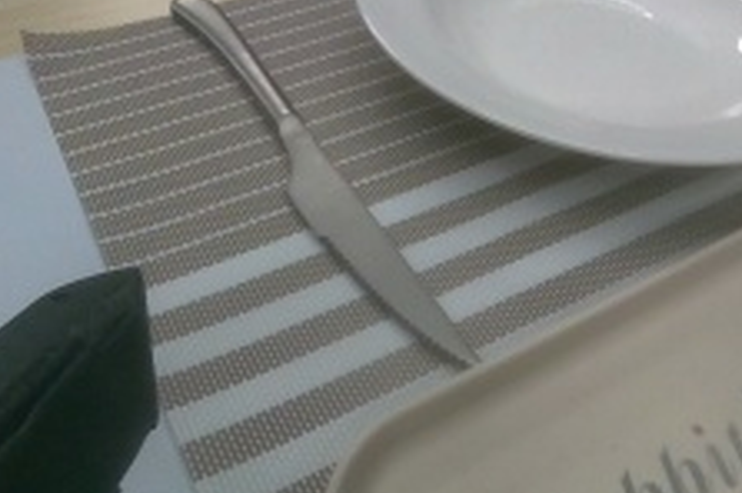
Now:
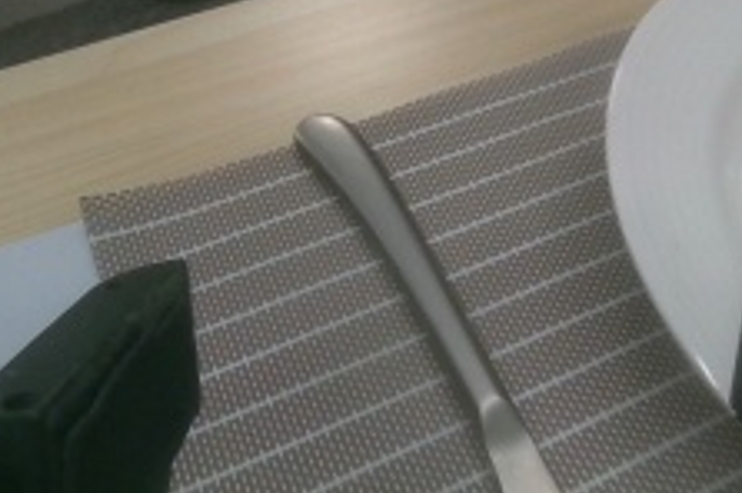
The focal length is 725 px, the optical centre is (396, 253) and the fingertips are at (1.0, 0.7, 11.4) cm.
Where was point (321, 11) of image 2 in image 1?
out of view
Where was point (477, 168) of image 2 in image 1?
[294, 23]
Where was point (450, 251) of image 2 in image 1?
[272, 62]
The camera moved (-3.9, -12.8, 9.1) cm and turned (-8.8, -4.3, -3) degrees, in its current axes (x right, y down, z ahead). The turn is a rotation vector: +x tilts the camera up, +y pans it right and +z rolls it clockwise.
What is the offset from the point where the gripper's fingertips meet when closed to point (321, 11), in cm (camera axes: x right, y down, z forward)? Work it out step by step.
In image 1: out of view, so can't triangulate
Depth ≈ 28.2 cm
Right of the camera = (x − centre x) × depth / focal length = (321 − 396) × 28.2 / 725 = -2.9 cm
Down from the camera = (y − centre y) × depth / focal length = (11 − 253) × 28.2 / 725 = -9.4 cm
From the fingertips = (right, down, depth) − fingertips = (-2.9, -9.4, 28.2) − (1.0, 0.7, 11.4) = (-3.9, -10.1, 16.8) cm
Would the fingertips close on that exact spot? no
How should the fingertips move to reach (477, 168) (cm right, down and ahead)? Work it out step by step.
In image 1: (294, 23)
Lens distortion: small
Corrected for the turn = (294, 23) rotated by (8.8, 4.3, 3) degrees = (360, -109)
Shift in y = -109 − 168 = -277 px
Pixels from centre = -109 − 253 = -362 px
Depth = (focal length × move down − pixels from centre × move ahead) / shift = (725 × (-12.8) − (-362) × 9.1) / (-277) = (-9280 − (-3294.2)) / (-277) = -5985.8 / (-277) = 21.6 cm
Right of the camera = (x − centre x) × depth / focal length = (477 − 396) × 21.6 / 725 = 2.4 cm
Down from the camera = (y − centre y) × depth / focal length = (168 − 253) × 21.6 / 725 = -2.5 cm
From the fingertips = (right, down, depth) − fingertips = (2.4, -2.5, 21.6) − (1.0, 0.7, 11.4) = (1.4, -3.2, 10.2) cm
Would the fingertips close on that exact spot? no
